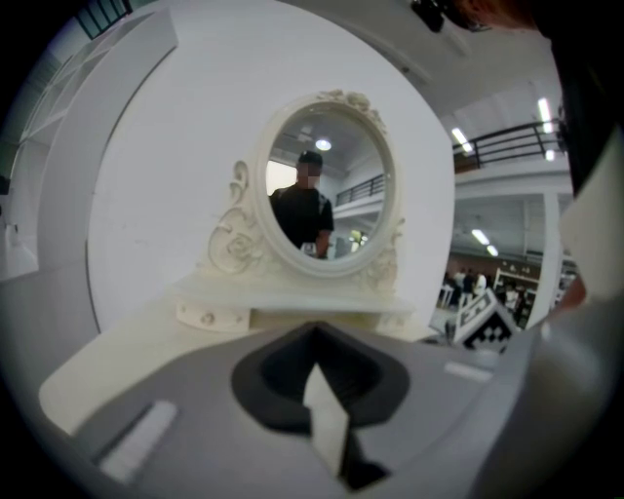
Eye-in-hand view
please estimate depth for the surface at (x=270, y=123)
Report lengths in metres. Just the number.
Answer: 0.338
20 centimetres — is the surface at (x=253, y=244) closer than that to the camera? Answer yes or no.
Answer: No.
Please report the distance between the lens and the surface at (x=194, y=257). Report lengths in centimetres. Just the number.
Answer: 33.4
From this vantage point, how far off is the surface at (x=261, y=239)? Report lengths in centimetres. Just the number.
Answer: 38.2
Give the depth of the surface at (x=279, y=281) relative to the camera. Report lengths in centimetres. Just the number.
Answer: 41.4
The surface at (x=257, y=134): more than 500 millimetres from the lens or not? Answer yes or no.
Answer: No.
